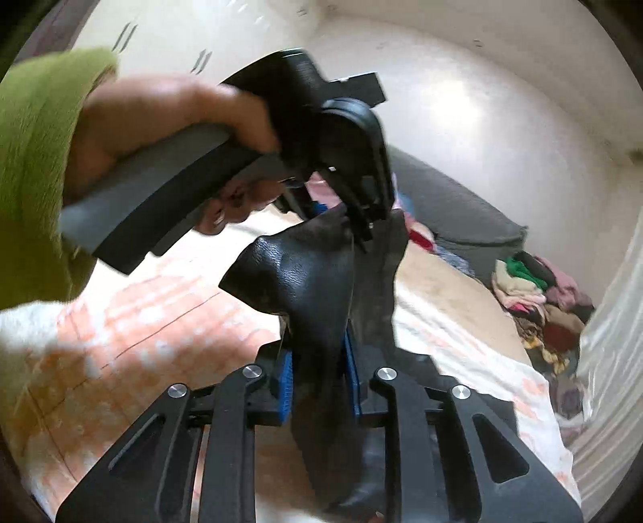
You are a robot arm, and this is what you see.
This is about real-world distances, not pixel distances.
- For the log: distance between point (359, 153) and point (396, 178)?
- 199.0 cm
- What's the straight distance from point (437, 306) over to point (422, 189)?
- 145.1 cm
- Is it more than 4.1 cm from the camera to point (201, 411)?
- yes
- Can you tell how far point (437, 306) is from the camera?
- 70.4 cm
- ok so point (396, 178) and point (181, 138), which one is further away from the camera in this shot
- point (396, 178)
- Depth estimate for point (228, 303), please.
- 31.5 cm
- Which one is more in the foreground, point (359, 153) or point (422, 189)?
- point (359, 153)
